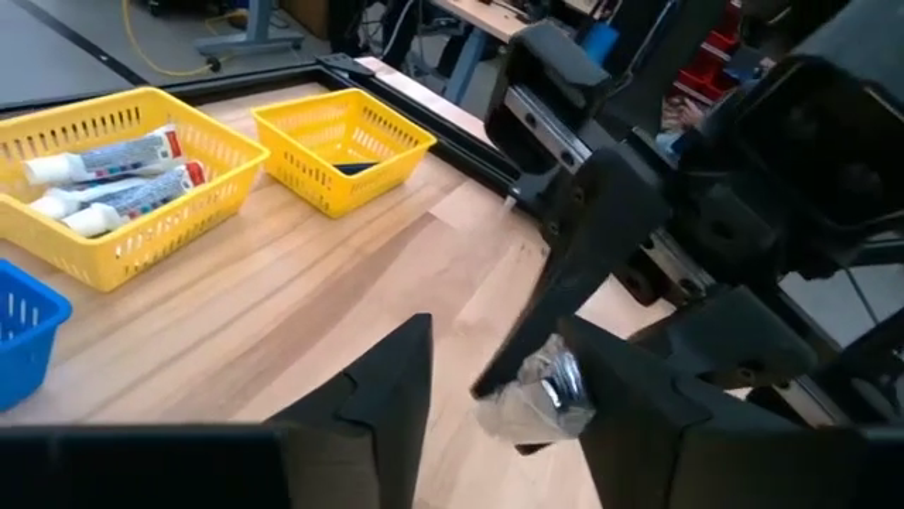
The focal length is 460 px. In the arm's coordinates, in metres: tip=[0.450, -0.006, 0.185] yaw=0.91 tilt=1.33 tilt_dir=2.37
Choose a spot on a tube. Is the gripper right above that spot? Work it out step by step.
Tube: at (146, 156)
Where the gripper would land: below the image
Error right in the image: about -0.197 m
Error up in the image: about 0.239 m
Image right, in the arm's axes = (cos(yaw), sin(yaw)) = (cos(0.91), sin(0.91)) = (0.614, 0.790)
Image up, in the arm's axes = (-sin(yaw), cos(yaw)) = (-0.790, 0.614)
Move = error right * image right + error up * image up = -0.197 * (0.614, 0.790) + 0.239 * (-0.790, 0.614) = (-0.310, -0.009) m
Goal = tip + move = (0.450, -0.006) + (-0.310, -0.009) = (0.140, -0.015) m
Distance to move = sqrt((-0.310)^2 + (-0.009)^2) = 0.310 m
Lined up (within 0.02 m)? 0.310 >= 0.02, so no
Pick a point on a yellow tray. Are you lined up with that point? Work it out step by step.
Yellow tray: at (105, 260)
Where the gripper would land: below the image
Error right in the image: about -0.160 m
Error up in the image: about 0.126 m
Image right, in the arm's axes = (cos(yaw), sin(yaw)) = (cos(0.91), sin(0.91)) = (0.614, 0.790)
Image up, in the arm's axes = (-sin(yaw), cos(yaw)) = (-0.790, 0.614)
Move = error right * image right + error up * image up = -0.160 * (0.614, 0.790) + 0.126 * (-0.790, 0.614) = (-0.198, -0.049) m
Goal = tip + move = (0.450, -0.006) + (-0.198, -0.049) = (0.252, -0.055) m
Distance to move = sqrt((-0.198)^2 + (-0.049)^2) = 0.204 m
Lined up (within 0.02 m)? 0.204 >= 0.02, so no
